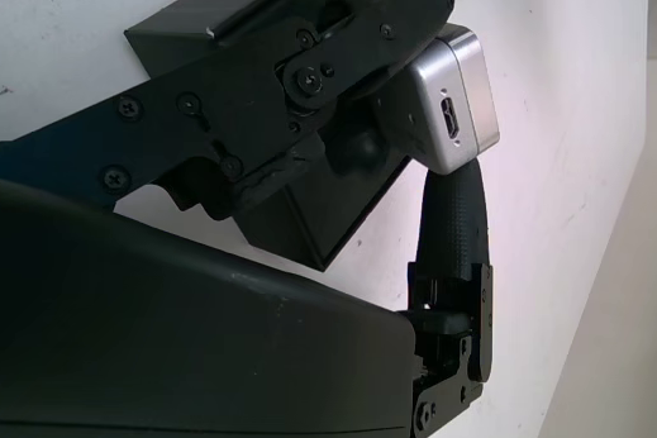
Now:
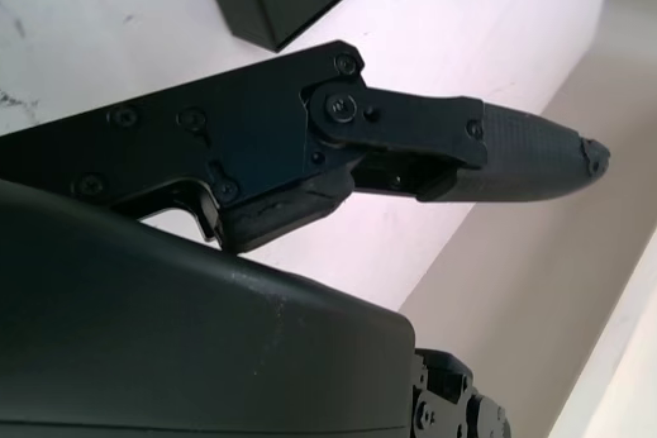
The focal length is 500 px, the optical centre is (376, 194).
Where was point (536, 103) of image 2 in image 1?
[608, 222]
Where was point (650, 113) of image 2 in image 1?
out of view
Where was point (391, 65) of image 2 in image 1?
hidden
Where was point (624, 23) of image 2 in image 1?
out of view
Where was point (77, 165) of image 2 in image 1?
on the gripper
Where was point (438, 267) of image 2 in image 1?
out of view
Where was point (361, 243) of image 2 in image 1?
out of view
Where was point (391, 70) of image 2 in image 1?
hidden
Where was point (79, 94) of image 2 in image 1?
hidden
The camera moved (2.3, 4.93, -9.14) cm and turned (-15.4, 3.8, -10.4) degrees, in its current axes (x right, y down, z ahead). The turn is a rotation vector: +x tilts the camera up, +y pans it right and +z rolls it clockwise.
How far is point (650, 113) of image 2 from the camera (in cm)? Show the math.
Match in image 1: out of view, so can't triangulate
Depth by eye ≈ 77.4 cm
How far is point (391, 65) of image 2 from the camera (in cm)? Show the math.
Match in image 1: hidden, so can't triangulate
Depth by eye ≈ 41.4 cm
